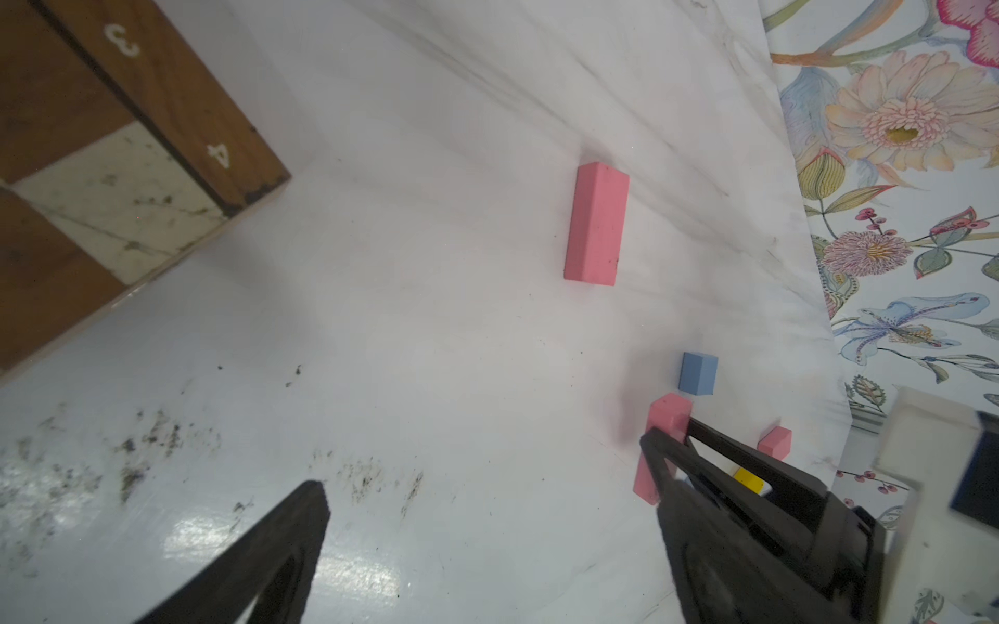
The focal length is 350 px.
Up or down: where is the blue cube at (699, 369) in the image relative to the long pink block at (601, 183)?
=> down
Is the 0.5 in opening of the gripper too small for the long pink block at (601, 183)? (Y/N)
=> Y
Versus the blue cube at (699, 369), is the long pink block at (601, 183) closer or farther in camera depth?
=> closer
